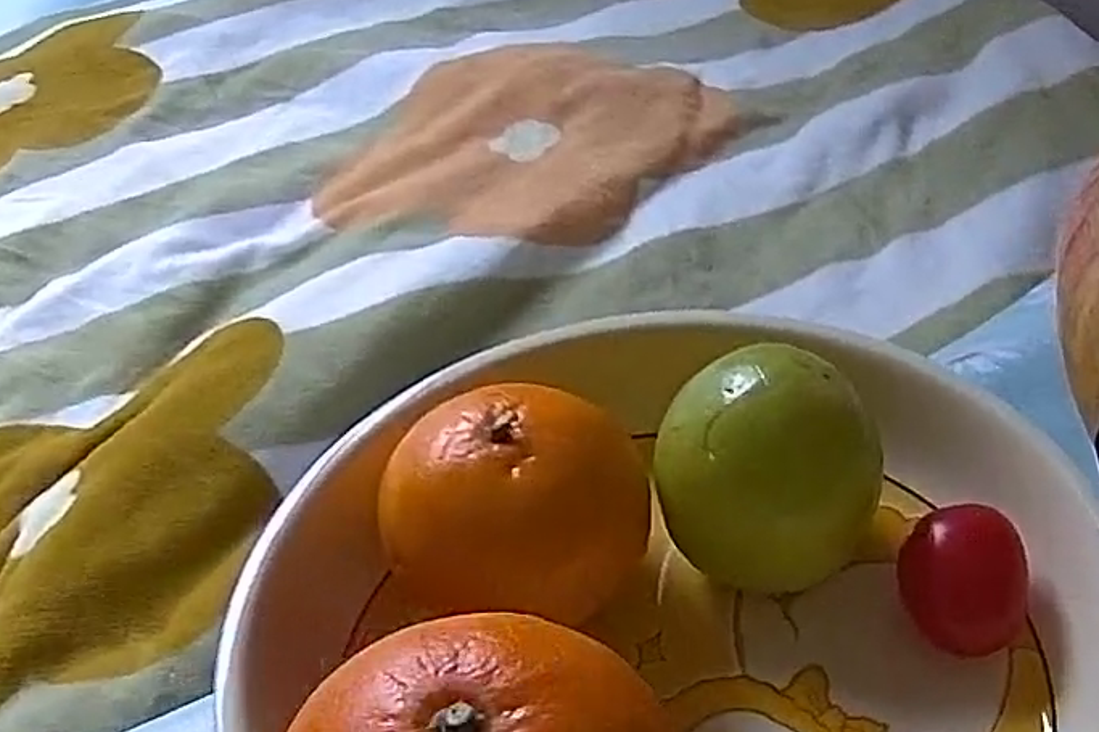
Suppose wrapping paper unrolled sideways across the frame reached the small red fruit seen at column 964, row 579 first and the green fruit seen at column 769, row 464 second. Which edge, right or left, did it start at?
right
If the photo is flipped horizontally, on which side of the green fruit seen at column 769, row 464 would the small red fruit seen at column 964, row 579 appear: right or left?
left
